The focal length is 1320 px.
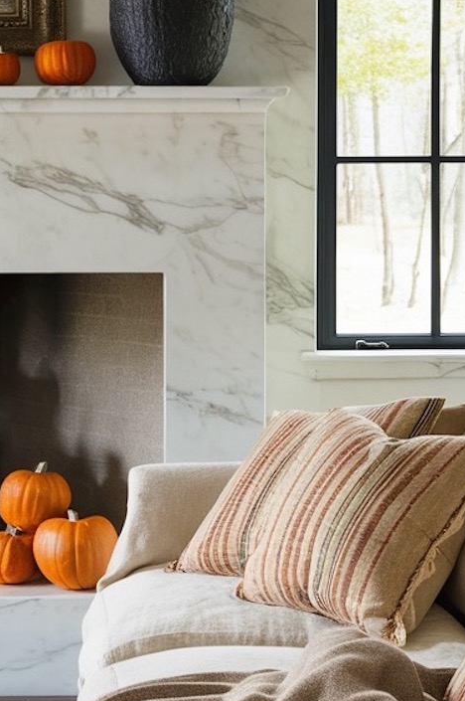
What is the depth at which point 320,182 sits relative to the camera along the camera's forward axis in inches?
152

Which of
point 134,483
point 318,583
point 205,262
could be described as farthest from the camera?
point 205,262

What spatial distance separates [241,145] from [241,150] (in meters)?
0.01

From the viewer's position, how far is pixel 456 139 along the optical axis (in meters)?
3.89

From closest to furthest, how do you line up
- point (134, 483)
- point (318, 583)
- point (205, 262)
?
point (318, 583) < point (134, 483) < point (205, 262)

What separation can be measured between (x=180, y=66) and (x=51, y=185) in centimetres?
45

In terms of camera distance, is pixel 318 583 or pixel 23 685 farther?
pixel 23 685

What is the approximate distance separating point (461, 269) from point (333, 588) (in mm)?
1802

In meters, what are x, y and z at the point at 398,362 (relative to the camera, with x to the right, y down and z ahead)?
(0.47, 0.03, 3.82)

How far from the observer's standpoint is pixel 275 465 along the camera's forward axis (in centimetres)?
265

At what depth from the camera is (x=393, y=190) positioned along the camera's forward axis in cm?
390

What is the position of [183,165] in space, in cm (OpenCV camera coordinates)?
(-12, -47, 333)

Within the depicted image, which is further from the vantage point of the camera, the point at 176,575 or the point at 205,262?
the point at 205,262

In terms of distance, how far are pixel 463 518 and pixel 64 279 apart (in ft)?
5.65

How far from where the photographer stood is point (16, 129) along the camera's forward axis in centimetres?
327

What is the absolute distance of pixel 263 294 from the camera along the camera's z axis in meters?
3.39

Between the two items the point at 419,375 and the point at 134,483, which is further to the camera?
the point at 419,375

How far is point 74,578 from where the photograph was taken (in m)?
3.39

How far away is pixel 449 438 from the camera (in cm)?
241

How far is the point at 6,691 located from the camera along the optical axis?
3341mm

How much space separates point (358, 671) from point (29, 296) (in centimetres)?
237

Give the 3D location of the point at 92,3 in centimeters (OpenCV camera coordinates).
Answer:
(-37, -92, 341)

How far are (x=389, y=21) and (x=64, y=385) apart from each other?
1.43m
